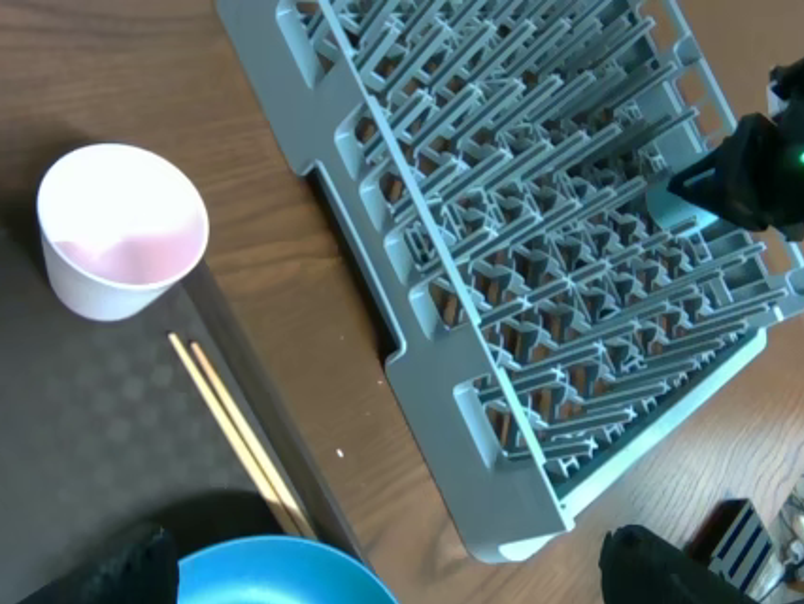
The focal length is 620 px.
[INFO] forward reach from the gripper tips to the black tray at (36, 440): 8 in
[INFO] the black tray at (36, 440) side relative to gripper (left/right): left
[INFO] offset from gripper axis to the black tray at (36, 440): 7 in left, then 5 in down
